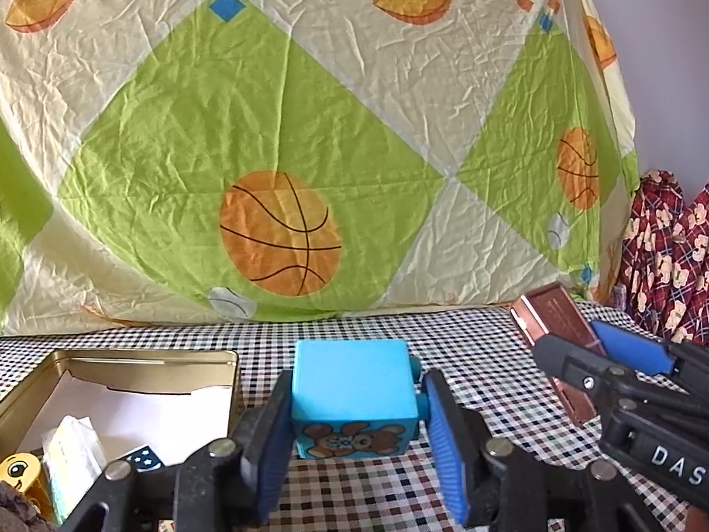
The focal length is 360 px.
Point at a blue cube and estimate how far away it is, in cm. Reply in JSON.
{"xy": [355, 407], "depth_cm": 10.1}
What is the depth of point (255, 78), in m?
0.366
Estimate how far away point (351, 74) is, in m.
0.403
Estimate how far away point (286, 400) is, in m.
0.100
